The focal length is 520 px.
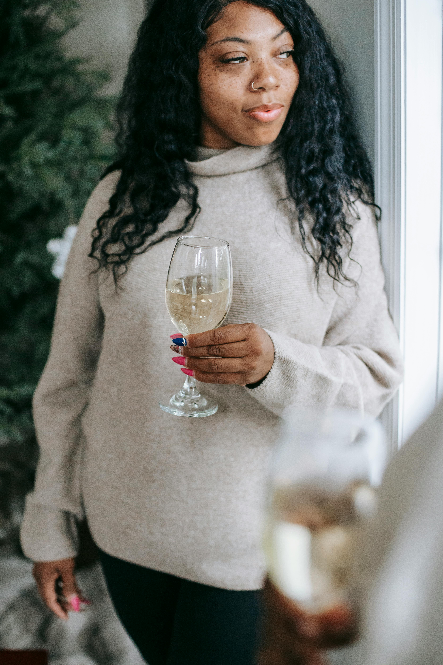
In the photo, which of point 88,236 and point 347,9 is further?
point 88,236

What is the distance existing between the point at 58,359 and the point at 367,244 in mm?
646

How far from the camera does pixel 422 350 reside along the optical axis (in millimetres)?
909

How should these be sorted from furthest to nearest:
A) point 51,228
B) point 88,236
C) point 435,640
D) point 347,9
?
point 51,228 > point 88,236 > point 347,9 > point 435,640

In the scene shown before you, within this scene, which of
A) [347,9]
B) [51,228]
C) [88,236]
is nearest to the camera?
[347,9]

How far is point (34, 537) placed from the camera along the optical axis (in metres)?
1.11

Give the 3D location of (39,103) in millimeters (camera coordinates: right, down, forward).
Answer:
(-588, -739, 1693)

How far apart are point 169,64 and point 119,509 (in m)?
0.81

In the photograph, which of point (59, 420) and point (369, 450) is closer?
point (369, 450)

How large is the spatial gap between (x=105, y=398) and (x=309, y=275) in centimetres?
46

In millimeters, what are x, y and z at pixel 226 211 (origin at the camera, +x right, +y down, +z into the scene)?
(9, -215, 932)

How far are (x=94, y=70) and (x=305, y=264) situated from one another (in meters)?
1.27

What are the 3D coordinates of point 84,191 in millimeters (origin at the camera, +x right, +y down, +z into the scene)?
(-449, -462, 1719)

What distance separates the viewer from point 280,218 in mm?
913

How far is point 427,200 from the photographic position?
83cm

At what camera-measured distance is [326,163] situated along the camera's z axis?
884 mm

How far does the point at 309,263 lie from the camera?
90 centimetres

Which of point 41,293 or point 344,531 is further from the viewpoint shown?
point 41,293

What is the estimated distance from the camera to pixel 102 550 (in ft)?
3.49

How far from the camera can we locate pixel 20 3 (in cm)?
155

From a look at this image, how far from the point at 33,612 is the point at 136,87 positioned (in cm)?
173

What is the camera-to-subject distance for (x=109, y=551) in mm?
1027

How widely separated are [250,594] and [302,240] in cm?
64
